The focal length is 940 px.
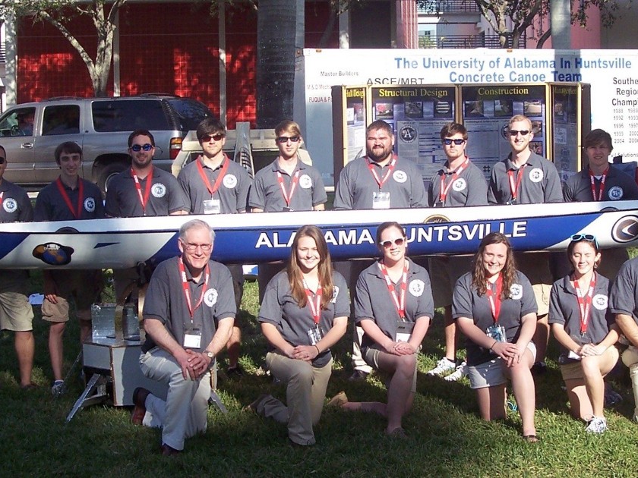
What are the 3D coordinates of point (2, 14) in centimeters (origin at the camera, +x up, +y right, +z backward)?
(514, -724, -2166)

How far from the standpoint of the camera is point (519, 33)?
28700 mm

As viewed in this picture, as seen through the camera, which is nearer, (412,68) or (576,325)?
(576,325)

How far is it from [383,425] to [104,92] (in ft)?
65.3

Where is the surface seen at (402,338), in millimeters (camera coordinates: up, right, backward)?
(-587, 493, -5549)

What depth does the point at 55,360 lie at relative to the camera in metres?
6.39

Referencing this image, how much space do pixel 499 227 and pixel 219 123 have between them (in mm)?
2094

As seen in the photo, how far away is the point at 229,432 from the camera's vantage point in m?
5.47

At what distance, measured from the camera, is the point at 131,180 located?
6542mm

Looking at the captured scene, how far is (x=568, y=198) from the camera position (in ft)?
21.8

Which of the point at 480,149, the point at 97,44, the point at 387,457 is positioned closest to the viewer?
the point at 387,457

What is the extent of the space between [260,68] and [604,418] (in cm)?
660

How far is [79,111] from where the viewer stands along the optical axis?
15983mm

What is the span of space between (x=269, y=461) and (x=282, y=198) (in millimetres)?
2212

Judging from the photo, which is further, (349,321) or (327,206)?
(327,206)

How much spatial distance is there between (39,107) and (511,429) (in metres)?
12.7

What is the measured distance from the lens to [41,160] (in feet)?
52.9

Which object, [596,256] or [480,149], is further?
[480,149]

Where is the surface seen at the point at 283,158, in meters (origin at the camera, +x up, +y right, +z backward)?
(0.58, -0.25, -6.70)

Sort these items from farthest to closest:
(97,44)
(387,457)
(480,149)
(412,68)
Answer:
(97,44) → (412,68) → (480,149) → (387,457)

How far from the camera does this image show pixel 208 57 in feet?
88.2

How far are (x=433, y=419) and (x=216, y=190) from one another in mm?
2259

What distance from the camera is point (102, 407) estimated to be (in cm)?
590
